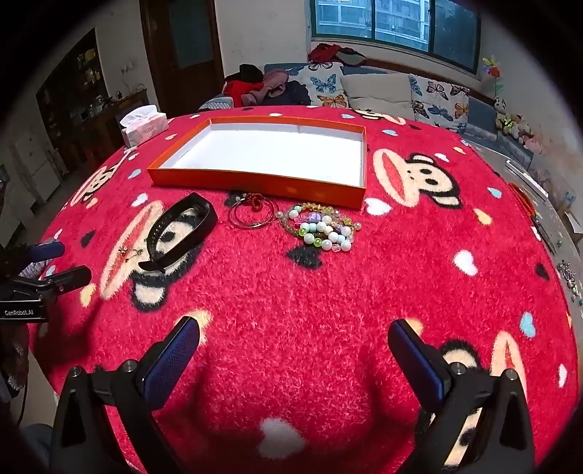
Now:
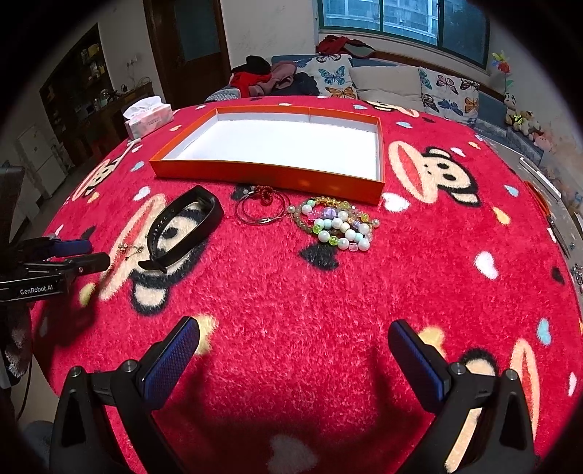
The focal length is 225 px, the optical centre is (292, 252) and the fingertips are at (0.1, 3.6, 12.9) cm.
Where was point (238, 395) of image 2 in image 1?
[231, 382]
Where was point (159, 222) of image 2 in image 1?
[158, 227]
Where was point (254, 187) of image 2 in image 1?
[245, 194]
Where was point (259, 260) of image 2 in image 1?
[249, 261]
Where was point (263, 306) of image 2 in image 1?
[254, 301]
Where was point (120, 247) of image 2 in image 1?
[120, 250]
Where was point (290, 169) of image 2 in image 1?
[279, 177]
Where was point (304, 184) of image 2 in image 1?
[291, 191]
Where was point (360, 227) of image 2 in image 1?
[342, 230]
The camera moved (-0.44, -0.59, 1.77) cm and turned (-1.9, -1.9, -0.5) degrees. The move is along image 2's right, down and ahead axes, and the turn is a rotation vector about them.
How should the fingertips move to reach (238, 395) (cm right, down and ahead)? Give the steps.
Same point in image 1: (231, 382)
Lens distortion: too large to triangulate
Depth ≈ 11.6 cm
Right of the camera ≈ -3.3 cm
Down from the camera ≈ 8.9 cm
Offset = (right, down, depth) − fingertips = (-3.3, 8.9, 11.6) − (0.1, 3.6, 12.9) = (-3.4, 5.3, -1.3) cm
Is that point where the fingertips would close? no
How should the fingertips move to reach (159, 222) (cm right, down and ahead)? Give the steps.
Same point in image 1: (158, 227)
Lens distortion: too large to triangulate
Depth ≈ 20.1 cm
Right of the camera ≈ -13.6 cm
Down from the camera ≈ -3.0 cm
Offset = (right, down, depth) − fingertips = (-13.6, -3.0, 20.1) − (0.1, 3.6, 12.9) = (-13.7, -6.6, 7.2) cm
Is that point where the fingertips would close? no
